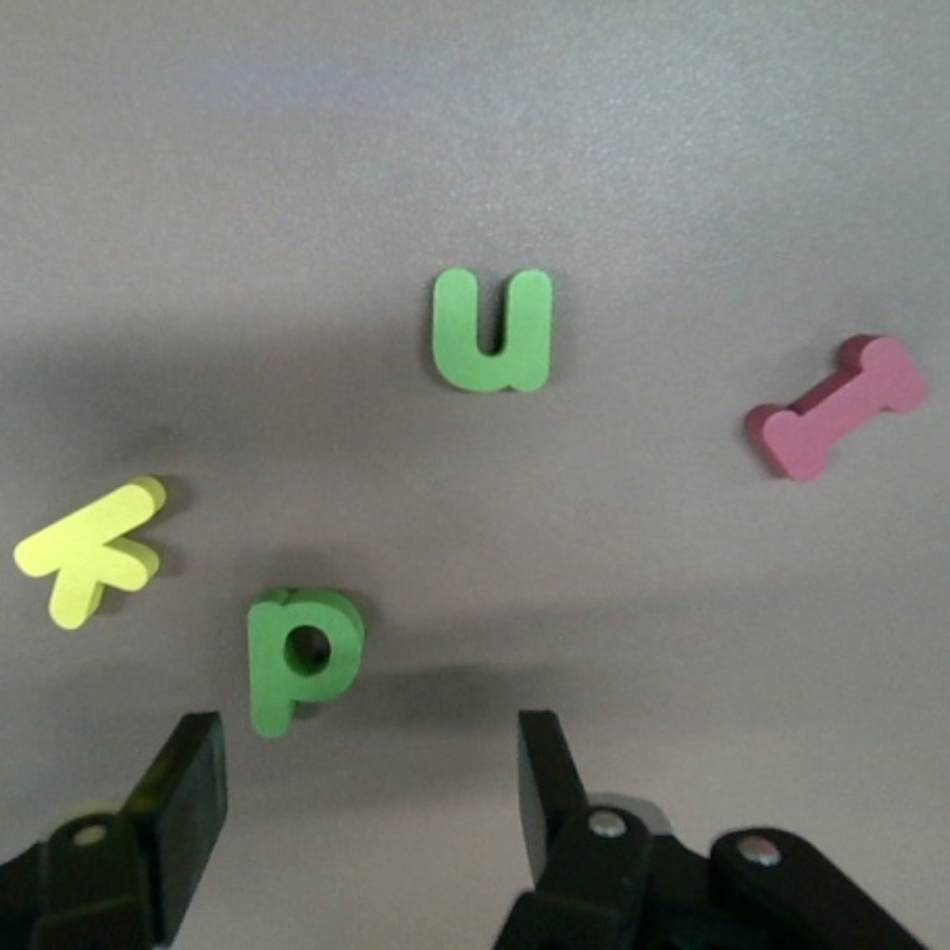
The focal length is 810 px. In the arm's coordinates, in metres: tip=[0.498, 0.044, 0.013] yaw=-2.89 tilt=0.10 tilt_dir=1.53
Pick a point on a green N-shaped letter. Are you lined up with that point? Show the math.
Green N-shaped letter: pixel (517, 365)
Where the gripper would land: (377, 696)
Error right in the picture ≈ 0.031 m
Error up in the picture ≈ 0.076 m
Picture right, in the arm's axes = (cos(yaw), sin(yaw)) = (cos(-2.89), sin(-2.89)) = (-0.969, -0.249)
Picture up, in the arm's axes = (-sin(yaw), cos(yaw)) = (0.249, -0.969)
Move = error right · picture right + error up · picture up = 0.031 · (-0.969, -0.249) + 0.076 · (0.249, -0.969) = (-0.011, -0.081) m
Target = tip + move = (0.498, 0.044) + (-0.011, -0.081) = (0.487, -0.037) m
Distance to move = √((-0.011)² + (-0.081)²) = 0.082 m
Lined up (within 0.02 m)? 0.082 ≥ 0.02, so no
